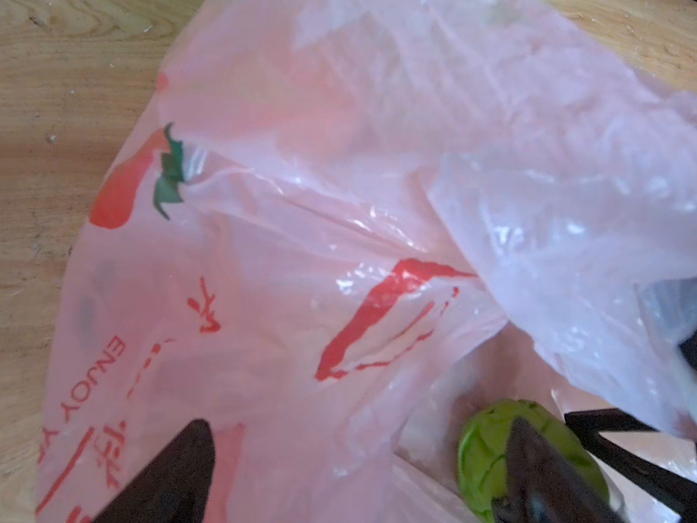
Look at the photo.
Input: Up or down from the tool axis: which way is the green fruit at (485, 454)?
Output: Down.
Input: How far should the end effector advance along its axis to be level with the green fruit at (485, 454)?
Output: Roughly 0.062 m.
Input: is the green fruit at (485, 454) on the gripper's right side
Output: Yes.
